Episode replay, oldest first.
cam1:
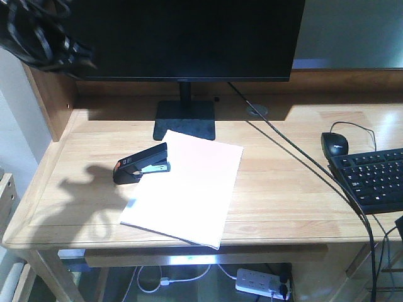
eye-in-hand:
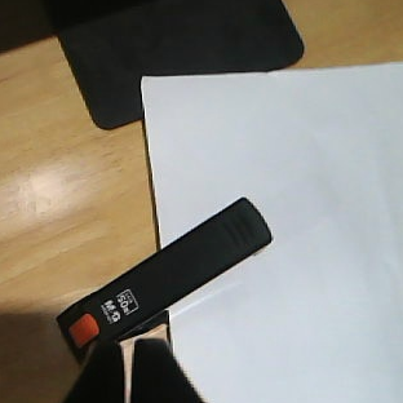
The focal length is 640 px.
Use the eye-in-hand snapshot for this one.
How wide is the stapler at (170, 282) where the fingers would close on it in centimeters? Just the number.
3.2
